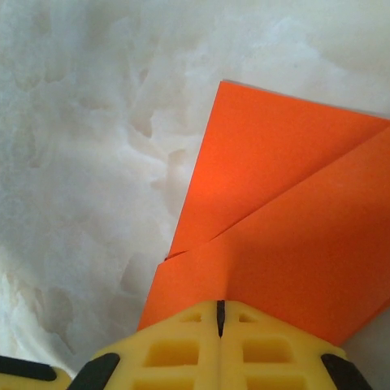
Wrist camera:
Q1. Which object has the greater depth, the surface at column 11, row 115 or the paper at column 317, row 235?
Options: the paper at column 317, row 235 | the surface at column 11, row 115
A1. the surface at column 11, row 115

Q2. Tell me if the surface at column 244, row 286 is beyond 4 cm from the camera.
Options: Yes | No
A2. Yes

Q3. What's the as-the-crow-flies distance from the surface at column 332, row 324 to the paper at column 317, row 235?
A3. 2.2 cm

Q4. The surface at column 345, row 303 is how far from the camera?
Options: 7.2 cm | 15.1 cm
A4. 7.2 cm

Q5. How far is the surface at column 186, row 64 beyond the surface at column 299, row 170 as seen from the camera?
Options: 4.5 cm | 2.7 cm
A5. 2.7 cm

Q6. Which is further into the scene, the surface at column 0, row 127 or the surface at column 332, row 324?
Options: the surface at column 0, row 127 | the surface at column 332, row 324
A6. the surface at column 0, row 127

